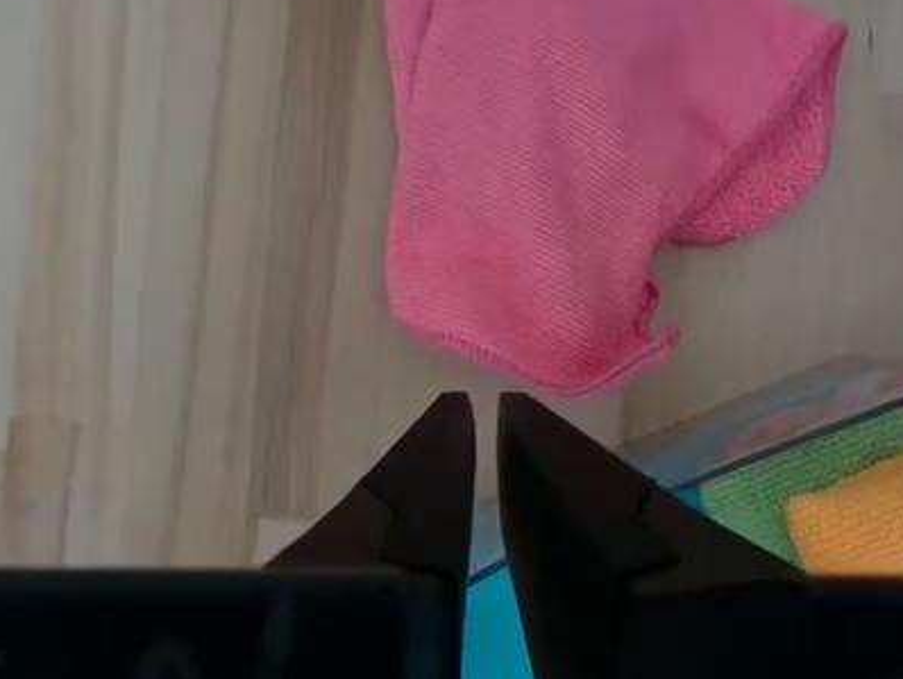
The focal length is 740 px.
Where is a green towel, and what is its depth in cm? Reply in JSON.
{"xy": [745, 496], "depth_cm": 19.9}
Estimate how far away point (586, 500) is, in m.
0.07
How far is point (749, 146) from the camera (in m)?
0.27
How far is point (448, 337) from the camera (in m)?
0.24
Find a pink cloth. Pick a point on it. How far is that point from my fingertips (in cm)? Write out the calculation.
Where the fingertips would meet: at (497, 435), depth: about 11.0 cm
Pink cloth: at (618, 76), depth: about 24.5 cm
Ahead = object depth - fingertip depth = 24.5 - 11.0 = 13.5 cm
Right of the fingertips: about 5.3 cm
Down from the fingertips: about -9.6 cm
Distance = sqrt(ahead^2 + right^2 + down^2) = sqrt(13.5^2 + 5.3^2 + (-9.6)^2) = 17.4 cm
